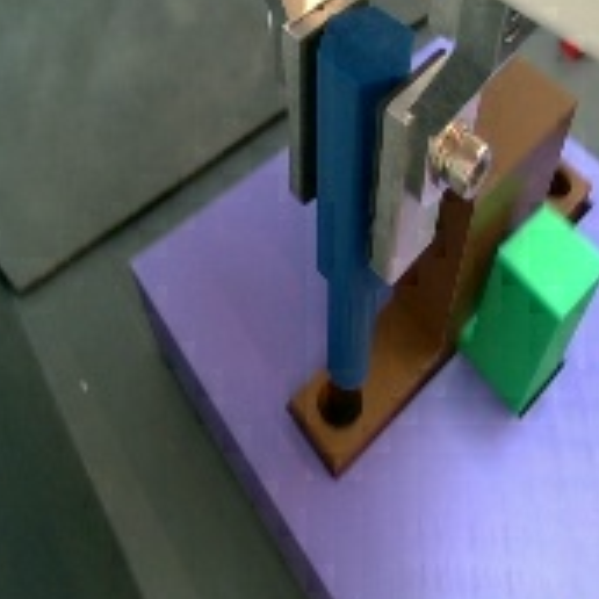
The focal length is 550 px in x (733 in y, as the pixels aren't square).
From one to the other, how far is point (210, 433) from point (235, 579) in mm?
57

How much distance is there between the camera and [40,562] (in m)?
0.203

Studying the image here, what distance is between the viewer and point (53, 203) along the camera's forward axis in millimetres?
338

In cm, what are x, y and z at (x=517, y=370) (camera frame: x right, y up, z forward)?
(8.8, -2.2, 21.6)

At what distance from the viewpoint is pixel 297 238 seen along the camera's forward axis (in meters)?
0.279

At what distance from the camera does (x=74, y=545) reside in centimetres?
23.2

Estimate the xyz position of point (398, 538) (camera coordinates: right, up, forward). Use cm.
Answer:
(3.8, -6.9, 20.7)

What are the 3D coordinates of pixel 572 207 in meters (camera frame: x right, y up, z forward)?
(0.139, 0.035, 0.271)

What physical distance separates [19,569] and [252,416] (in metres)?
0.095

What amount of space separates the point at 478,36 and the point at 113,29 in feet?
0.997

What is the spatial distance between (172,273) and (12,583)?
125mm

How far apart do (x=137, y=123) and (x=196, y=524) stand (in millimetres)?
196

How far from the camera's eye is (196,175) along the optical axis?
1.244 ft

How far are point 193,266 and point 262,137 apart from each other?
14.6cm

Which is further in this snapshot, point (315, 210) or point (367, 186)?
point (315, 210)

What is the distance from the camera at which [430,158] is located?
0.111 metres

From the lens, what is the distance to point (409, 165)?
113mm

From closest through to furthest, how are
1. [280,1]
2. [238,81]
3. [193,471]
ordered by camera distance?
[280,1] < [193,471] < [238,81]

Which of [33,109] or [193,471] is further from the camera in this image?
[33,109]

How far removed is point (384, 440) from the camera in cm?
22.6

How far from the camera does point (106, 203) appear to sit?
0.350 meters

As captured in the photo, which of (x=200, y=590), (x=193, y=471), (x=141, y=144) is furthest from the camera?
(x=141, y=144)
